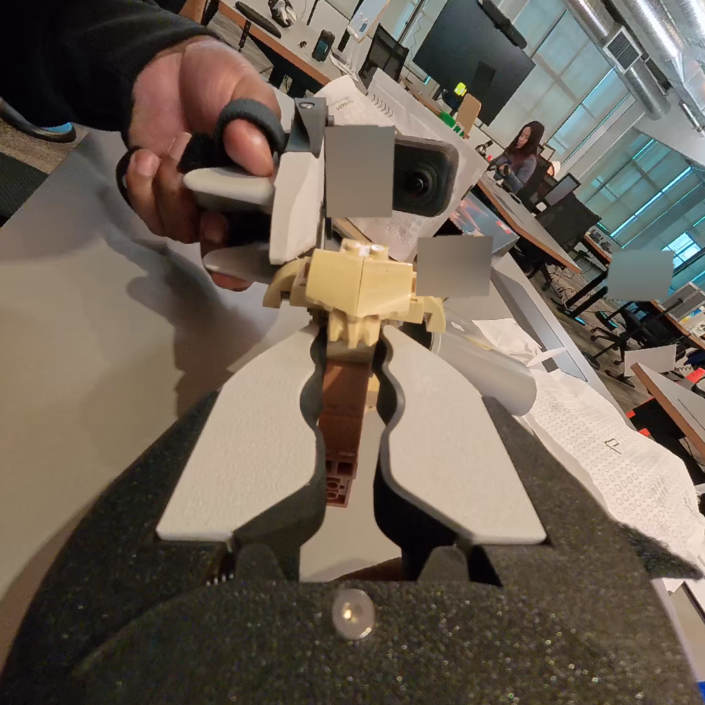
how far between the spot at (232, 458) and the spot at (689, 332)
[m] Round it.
roughly 4.68 m
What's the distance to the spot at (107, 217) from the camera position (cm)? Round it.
roughly 25 cm
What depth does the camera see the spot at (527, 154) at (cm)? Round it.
roughly 360 cm
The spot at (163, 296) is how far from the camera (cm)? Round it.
roughly 23 cm
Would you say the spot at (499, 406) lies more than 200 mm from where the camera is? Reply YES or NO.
NO
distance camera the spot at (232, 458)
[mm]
roughly 76 mm
